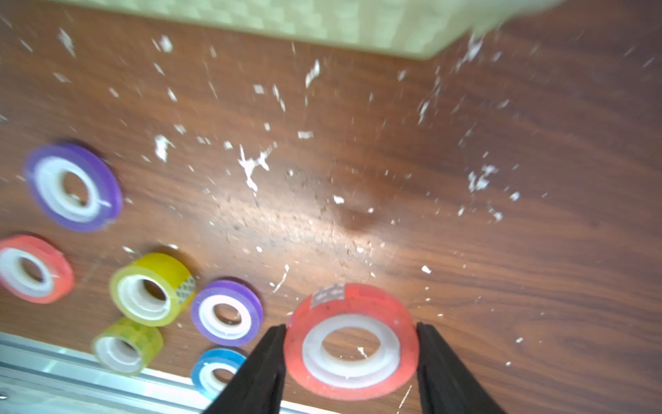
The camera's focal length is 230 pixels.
(1) Given the spot at (572, 137) and the red tape roll at (358, 304), return the one farther from the camera. Use a full sentence.
Solution: Depth comparison of the spot at (572, 137) and the red tape roll at (358, 304): the farther is the spot at (572, 137).
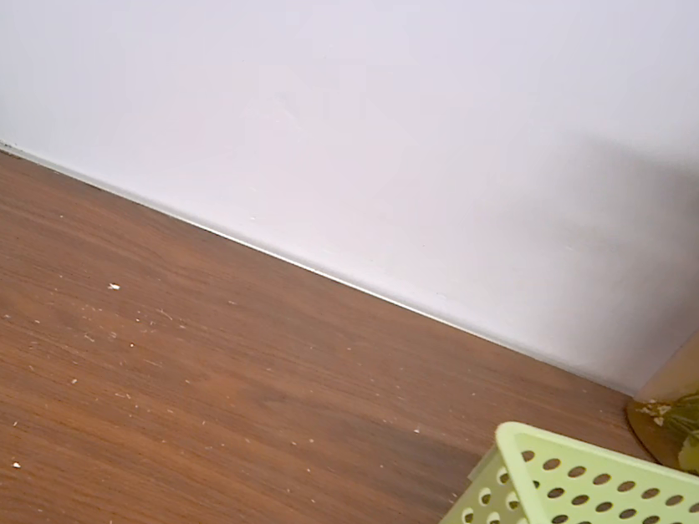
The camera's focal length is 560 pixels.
(2) Given the spot at (36, 369) and the spot at (135, 49), return the one farther from the camera. Use a full sentence.
Solution: Depth comparison of the spot at (36, 369) and the spot at (135, 49): the farther is the spot at (135, 49).
